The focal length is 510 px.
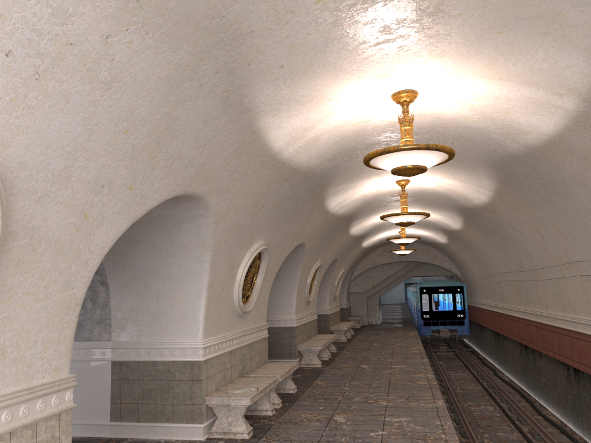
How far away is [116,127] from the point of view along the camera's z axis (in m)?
3.62

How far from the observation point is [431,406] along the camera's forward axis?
7.91 m

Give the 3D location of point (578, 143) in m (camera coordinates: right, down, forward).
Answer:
(3.15, -0.86, 5.70)

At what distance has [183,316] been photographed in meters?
6.71

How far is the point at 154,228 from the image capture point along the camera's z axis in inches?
247

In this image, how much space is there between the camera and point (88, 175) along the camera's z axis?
3641 millimetres

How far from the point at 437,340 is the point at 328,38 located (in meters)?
26.8

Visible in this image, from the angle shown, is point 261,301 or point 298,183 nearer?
point 298,183

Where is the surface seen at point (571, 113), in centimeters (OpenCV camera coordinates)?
(280, -110, 520)

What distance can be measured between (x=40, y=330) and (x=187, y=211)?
250 cm

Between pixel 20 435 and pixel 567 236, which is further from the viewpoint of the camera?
pixel 567 236

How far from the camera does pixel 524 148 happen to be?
6.74 metres

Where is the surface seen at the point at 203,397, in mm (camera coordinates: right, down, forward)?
(-1177, 2247, 6545)

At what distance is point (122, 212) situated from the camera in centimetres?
425

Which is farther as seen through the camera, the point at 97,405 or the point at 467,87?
the point at 97,405

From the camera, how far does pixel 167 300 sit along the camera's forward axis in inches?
266

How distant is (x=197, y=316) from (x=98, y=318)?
1.43 m

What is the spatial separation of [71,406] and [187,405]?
280 cm

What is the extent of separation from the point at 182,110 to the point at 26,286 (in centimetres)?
174

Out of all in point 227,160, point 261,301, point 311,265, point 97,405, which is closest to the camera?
point 227,160

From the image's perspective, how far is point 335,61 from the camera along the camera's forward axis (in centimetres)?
473

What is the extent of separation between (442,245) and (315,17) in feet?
60.8

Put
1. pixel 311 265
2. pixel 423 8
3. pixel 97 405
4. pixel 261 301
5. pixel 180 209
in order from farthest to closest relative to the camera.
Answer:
1. pixel 311 265
2. pixel 261 301
3. pixel 97 405
4. pixel 180 209
5. pixel 423 8
